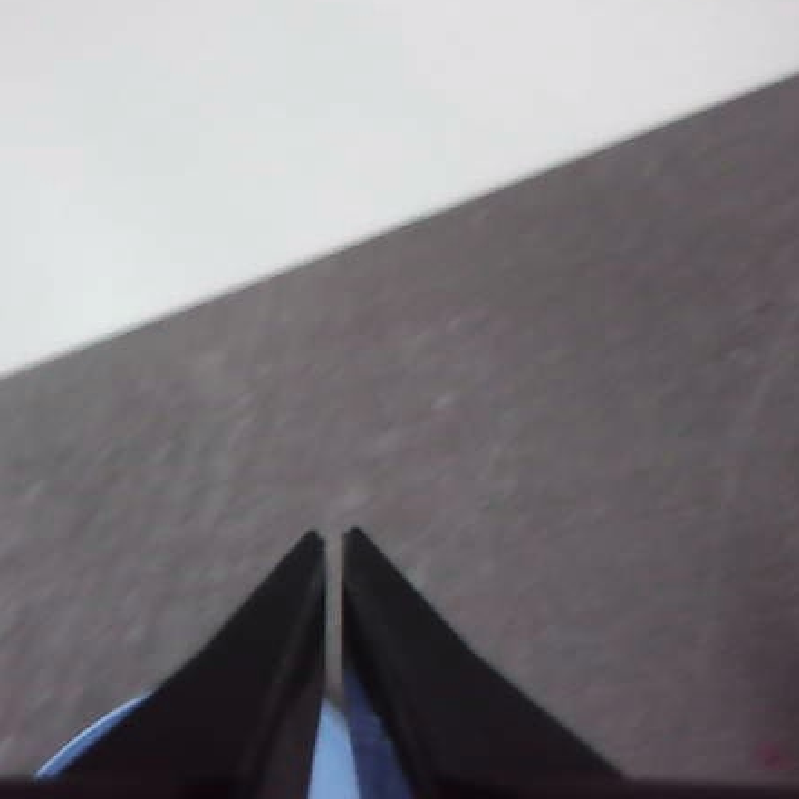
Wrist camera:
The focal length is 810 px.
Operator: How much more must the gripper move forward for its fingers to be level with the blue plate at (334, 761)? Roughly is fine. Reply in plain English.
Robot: In the gripper's forward direction, the gap from the tips to the blue plate at (334, 761) measures 6in.
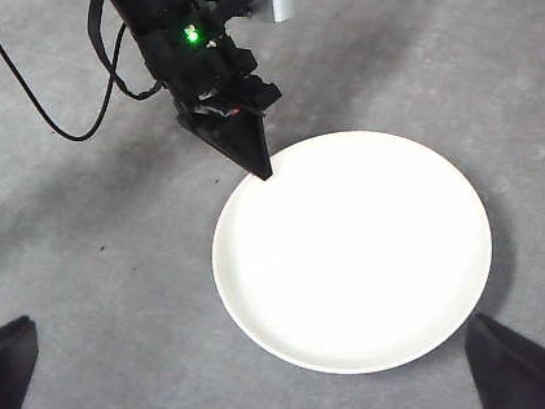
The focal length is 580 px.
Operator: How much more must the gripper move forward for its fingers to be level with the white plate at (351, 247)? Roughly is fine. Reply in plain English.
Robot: In the gripper's forward direction, the gap from the tips to the white plate at (351, 247) measures 12in.
